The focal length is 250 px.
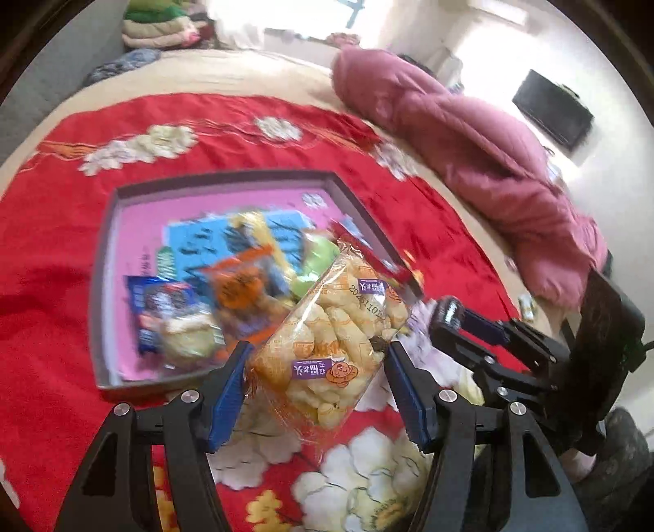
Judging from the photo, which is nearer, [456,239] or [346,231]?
[346,231]

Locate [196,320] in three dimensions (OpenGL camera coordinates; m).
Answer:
(-0.080, -0.025, -0.147)

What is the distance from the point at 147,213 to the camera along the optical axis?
232mm

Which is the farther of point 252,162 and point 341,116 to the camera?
point 341,116

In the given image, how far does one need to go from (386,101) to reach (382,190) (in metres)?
0.443

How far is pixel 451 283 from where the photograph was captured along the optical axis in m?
0.323

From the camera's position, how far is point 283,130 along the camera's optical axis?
42.9cm

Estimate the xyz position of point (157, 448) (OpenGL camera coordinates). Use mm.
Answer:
(-110, -112, -114)

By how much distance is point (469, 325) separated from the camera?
0.607ft

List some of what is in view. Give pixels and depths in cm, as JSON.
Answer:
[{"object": "puffed-snack bag", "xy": [330, 348], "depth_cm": 9.9}]

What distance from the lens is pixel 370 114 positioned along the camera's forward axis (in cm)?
66.1

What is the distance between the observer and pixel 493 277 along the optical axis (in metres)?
0.385

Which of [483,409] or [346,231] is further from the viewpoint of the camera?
[346,231]

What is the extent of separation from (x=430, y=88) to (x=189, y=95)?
2.324 feet

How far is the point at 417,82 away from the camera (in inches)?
22.49

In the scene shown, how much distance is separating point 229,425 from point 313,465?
122mm

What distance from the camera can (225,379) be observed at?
0.277ft

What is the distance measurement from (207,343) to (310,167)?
1.077 ft
